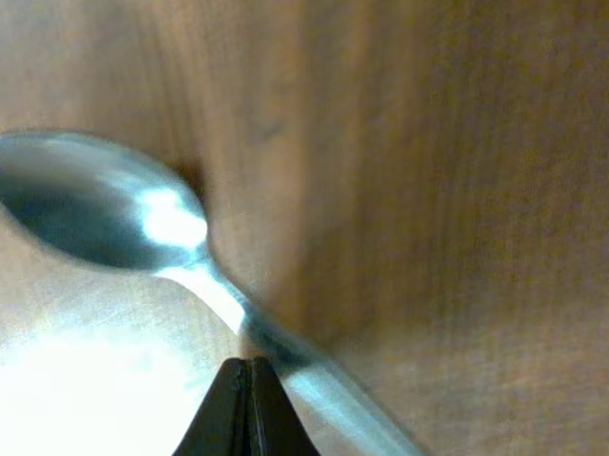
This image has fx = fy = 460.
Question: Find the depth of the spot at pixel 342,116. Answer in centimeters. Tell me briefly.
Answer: Roughly 8.2 cm.

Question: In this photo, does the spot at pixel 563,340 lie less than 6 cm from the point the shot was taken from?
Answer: no

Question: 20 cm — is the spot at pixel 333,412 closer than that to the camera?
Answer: yes

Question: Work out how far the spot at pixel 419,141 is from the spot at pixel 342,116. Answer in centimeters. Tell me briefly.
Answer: roughly 1.4 cm

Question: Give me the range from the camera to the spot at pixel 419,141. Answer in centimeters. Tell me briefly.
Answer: 8.3 cm from the camera.

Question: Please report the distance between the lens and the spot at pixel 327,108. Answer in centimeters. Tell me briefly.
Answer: Roughly 8.1 cm from the viewpoint.

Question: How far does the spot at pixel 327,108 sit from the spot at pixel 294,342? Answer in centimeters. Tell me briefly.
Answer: Close to 4.9 cm.

